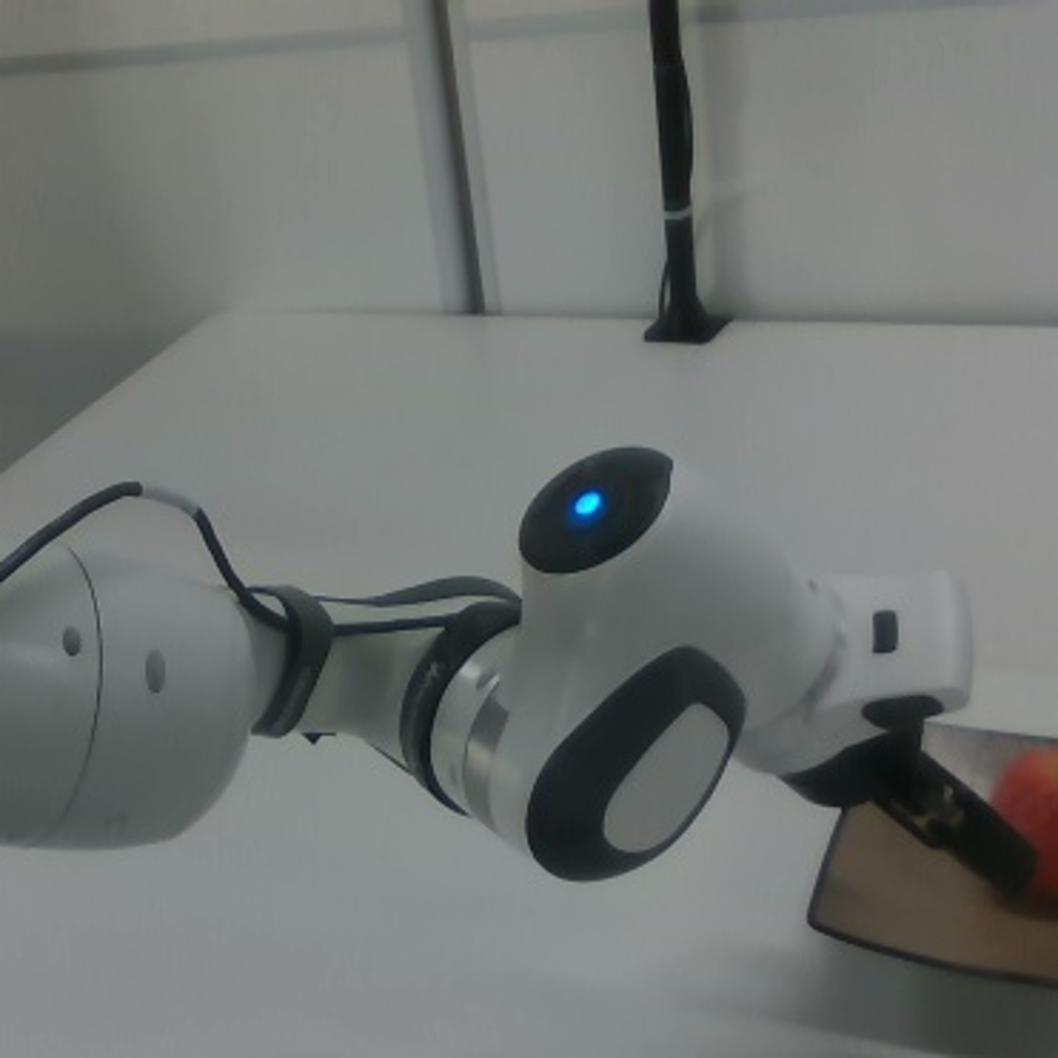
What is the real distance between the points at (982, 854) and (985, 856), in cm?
0.3
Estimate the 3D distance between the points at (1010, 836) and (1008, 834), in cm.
0.3
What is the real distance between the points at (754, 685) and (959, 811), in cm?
14.2
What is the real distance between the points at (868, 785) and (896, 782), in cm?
1.5
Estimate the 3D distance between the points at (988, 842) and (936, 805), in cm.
2.9
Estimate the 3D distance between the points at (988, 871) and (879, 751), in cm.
8.4
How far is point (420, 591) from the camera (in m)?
0.81
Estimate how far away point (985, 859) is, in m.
0.82
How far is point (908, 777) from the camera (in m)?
0.82
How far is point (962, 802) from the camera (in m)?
0.81
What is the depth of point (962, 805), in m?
0.81
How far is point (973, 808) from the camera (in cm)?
80.9
